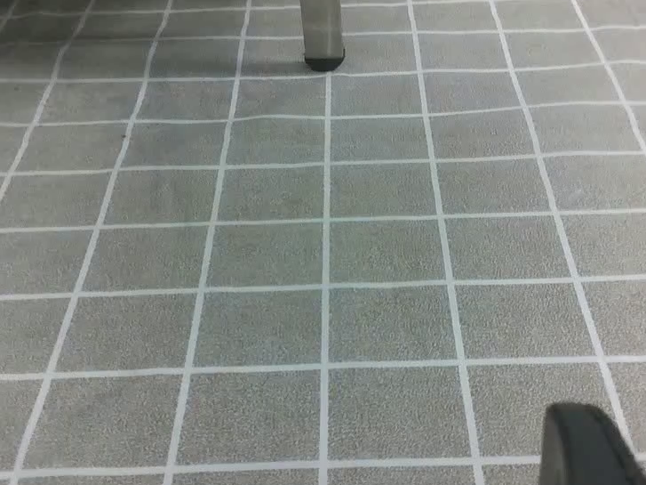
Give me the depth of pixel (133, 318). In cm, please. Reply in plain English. The distance between the lens and pixel (133, 318) is 30 cm.
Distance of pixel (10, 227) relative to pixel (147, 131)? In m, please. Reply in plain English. A string stretched from pixel (147, 131) to pixel (10, 227) would measure 0.08 m.
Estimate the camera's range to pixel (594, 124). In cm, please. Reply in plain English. Pixel (594, 124) lies at roughly 38 cm from the camera.
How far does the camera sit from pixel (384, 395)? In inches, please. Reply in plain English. The depth of pixel (384, 395) is 11 in.
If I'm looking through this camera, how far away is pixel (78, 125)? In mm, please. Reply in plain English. Pixel (78, 125) appears at a camera distance of 393 mm.
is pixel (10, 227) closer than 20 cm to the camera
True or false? False.
